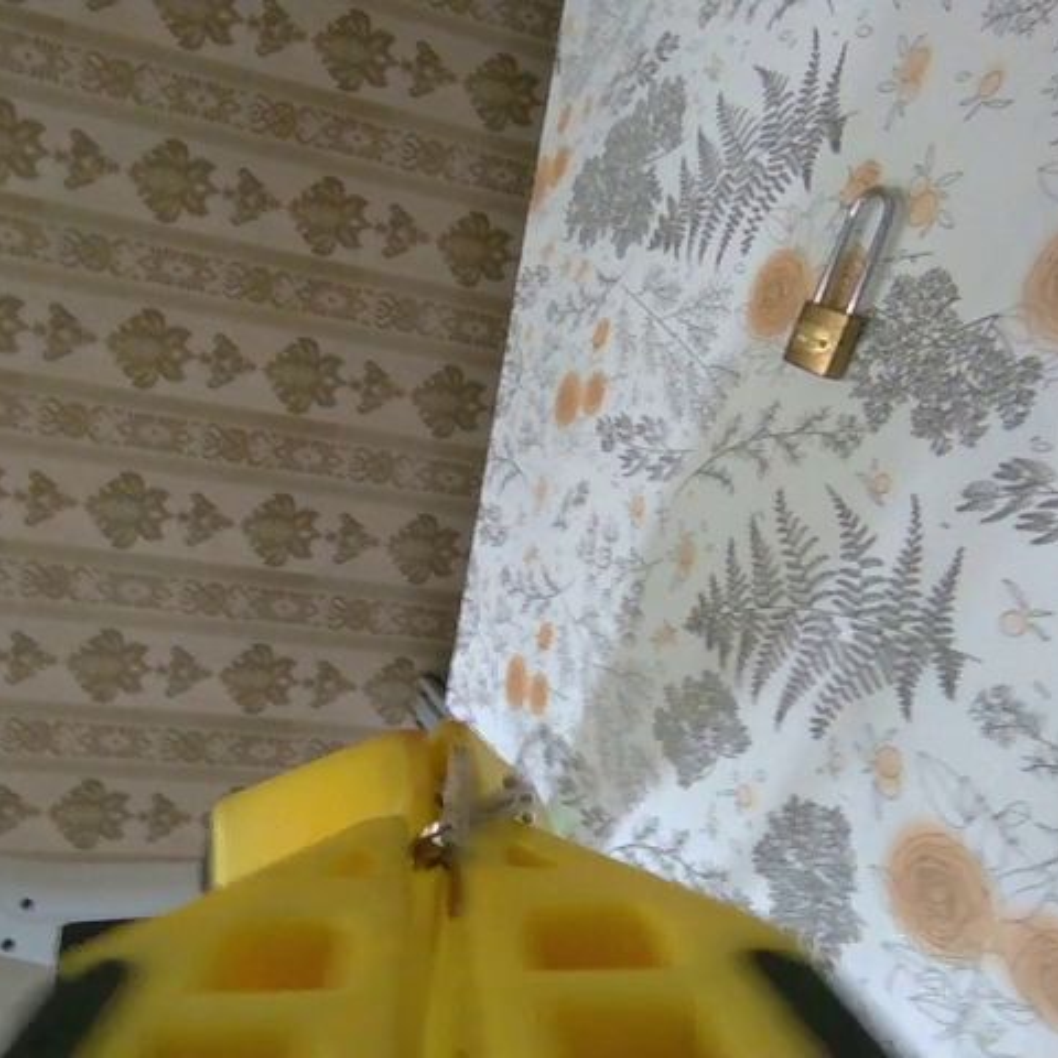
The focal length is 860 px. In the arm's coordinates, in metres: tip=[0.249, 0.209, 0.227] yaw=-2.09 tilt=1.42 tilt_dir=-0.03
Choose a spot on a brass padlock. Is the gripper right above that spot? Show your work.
Brass padlock: at (832, 309)
Going straight down, the gripper lands: right of the picture
Offset right in the picture ~ -0.072 m
Offset up in the picture ~ 0.241 m
Picture right, in the arm's axes = (cos(yaw), sin(yaw)) = (cos(-2.09), sin(-2.09)) = (-0.496, -0.868)
Picture up, in the arm's axes = (-sin(yaw), cos(yaw)) = (0.868, -0.496)
Move = offset right * picture right + offset up * picture up = -0.072 * (-0.496, -0.868) + 0.241 * (0.868, -0.496) = (0.245, -0.057) m
Goal = tip + move = (0.249, 0.209) + (0.245, -0.057) = (0.494, 0.152) m
Distance to move = sqrt(0.245**2 + (-0.057)**2) = 0.252 m
Lined up (within 0.02 m)? 0.252 >= 0.02, so no
